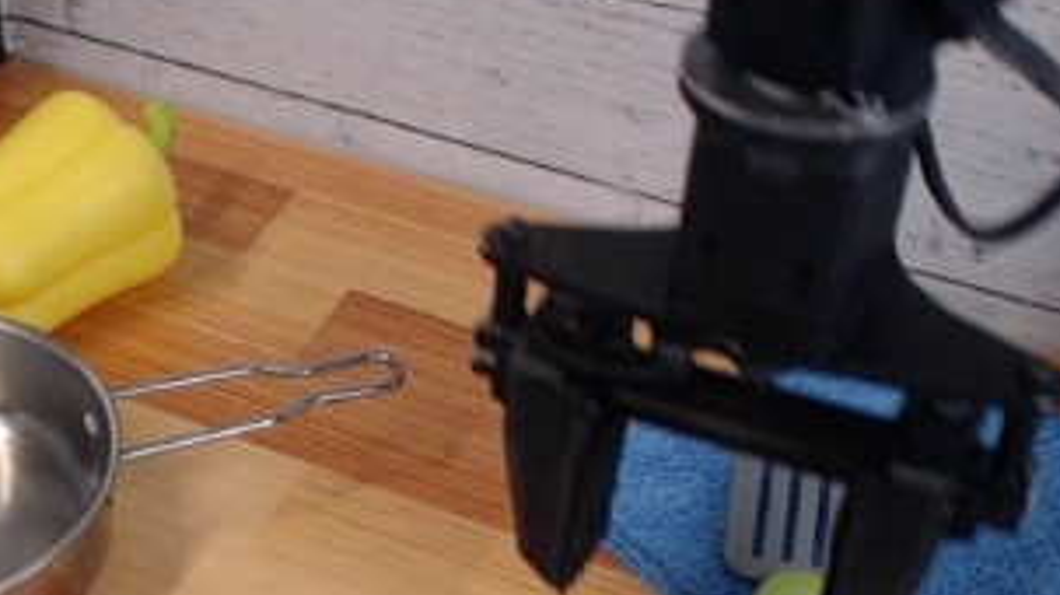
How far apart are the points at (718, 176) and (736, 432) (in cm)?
5.4
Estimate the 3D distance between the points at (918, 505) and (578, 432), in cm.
6.1
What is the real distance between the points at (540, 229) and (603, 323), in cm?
2.2
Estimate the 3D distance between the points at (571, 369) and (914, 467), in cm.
6.2
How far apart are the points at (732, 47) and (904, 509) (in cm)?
8.5
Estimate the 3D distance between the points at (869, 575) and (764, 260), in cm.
6.2
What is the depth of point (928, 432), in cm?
35.9
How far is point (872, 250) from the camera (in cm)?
36.5
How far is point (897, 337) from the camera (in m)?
0.359
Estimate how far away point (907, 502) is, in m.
0.358
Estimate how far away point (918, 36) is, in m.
0.323
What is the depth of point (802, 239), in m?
0.342
